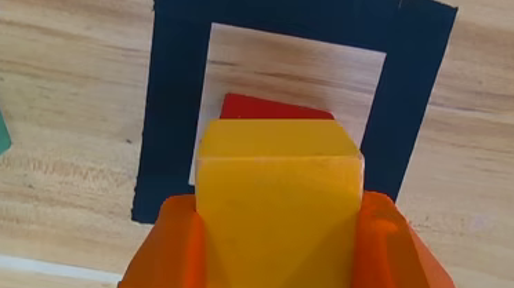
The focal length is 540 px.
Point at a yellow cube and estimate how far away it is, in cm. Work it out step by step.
Pixel: (277, 181)
Endpoints: (201, 214), (357, 214)
Size in the image = 357 − 201 = 156 px
Real size ≈ 3.7 cm
Distance from the camera = focal length × real size / size in the image = 540 × 3.7 / 156 = 12.8 cm
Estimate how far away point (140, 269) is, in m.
0.113
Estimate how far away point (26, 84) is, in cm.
19.7
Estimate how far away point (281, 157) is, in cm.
12.4
